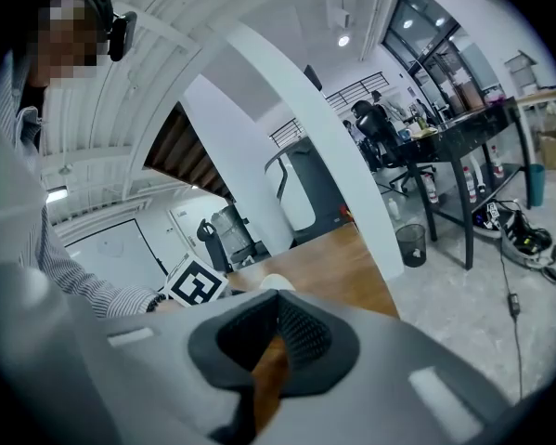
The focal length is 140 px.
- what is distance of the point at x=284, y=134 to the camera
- 6.03 metres
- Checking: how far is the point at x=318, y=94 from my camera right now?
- 0.65 metres
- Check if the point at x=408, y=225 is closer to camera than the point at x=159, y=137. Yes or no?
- yes
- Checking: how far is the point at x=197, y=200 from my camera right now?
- 3.94 metres
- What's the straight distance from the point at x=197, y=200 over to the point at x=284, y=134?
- 4.96 metres
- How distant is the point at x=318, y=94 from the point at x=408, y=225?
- 1.16 metres
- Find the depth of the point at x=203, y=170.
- 2.40 metres
